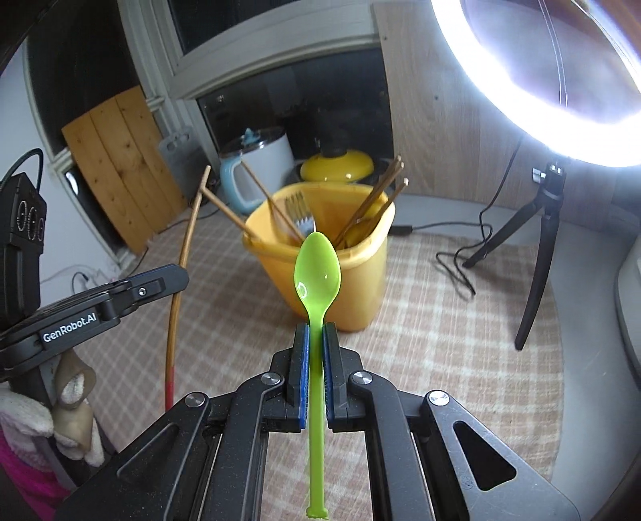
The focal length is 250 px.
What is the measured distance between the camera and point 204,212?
2.050 feet

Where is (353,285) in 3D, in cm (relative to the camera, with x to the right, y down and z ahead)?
(3.4, 1.6, 21.9)

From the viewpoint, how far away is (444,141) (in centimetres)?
36.9

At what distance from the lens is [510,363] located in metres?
0.20

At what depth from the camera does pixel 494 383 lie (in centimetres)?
19.7

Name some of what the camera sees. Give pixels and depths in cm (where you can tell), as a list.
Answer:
- green plastic spoon [317, 268]: 12.8 cm
- yellow tub [356, 281]: 21.5 cm
- fork [300, 216]: 30.2 cm
- small tripod [544, 242]

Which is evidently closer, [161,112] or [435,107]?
[435,107]

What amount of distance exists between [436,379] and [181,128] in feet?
2.91

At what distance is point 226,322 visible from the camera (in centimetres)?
34.5

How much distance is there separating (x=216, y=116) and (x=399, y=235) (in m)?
0.67

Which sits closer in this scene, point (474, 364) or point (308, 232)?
point (474, 364)

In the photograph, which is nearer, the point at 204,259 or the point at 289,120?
the point at 204,259

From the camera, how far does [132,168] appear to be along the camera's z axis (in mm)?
497

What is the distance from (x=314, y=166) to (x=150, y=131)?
0.52 meters

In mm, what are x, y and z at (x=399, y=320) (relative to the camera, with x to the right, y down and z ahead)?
(103, 67, 288)

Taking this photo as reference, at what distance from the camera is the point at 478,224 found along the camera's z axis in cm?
36.6

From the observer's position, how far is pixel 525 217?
7.64 inches

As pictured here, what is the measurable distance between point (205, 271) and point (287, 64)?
0.53 metres
